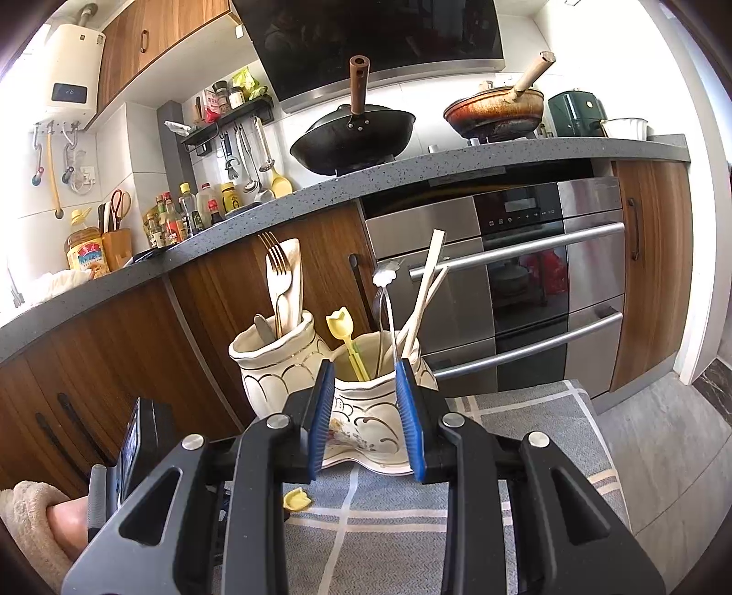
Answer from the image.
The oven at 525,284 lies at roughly 49cm from the camera.
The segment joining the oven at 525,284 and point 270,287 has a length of 47cm.
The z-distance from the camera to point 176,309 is 56cm.
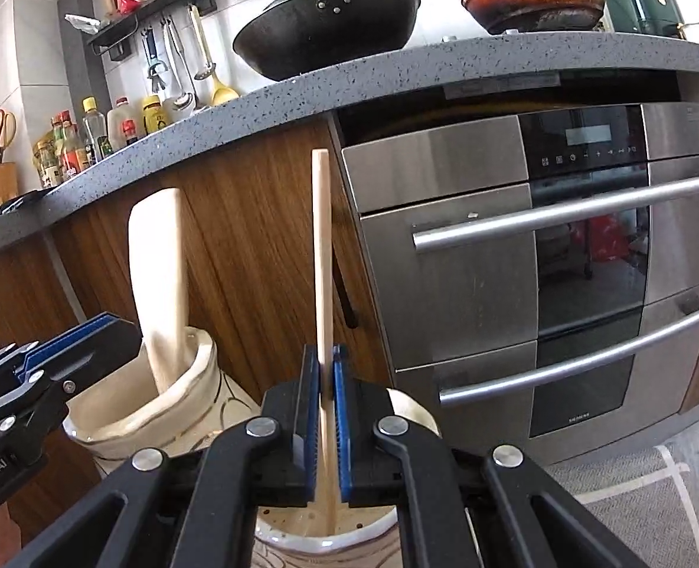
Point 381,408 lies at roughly 9cm from the camera.
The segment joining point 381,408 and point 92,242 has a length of 51cm.
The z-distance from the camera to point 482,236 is 35cm.
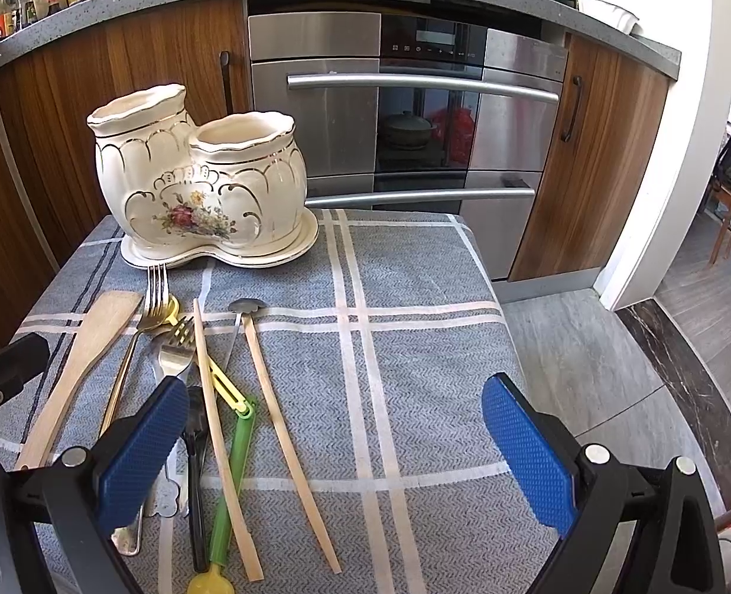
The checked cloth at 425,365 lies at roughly 24cm from the camera.
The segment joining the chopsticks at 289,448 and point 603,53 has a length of 88cm.
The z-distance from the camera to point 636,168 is 76cm.
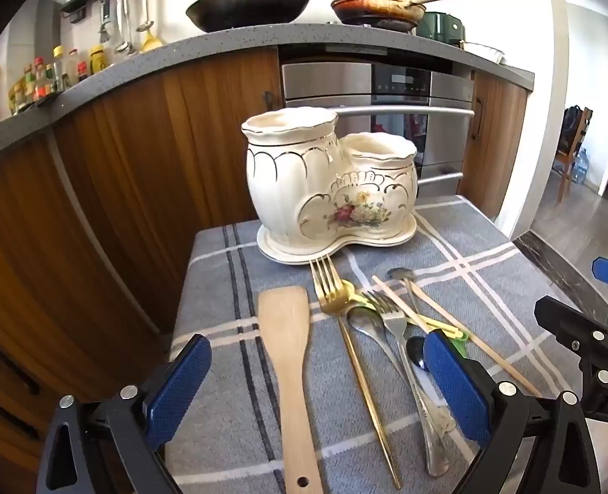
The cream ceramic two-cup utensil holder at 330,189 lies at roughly 22cm from the camera.
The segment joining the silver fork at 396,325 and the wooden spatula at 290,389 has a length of 11cm.
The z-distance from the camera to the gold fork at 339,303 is 24cm.
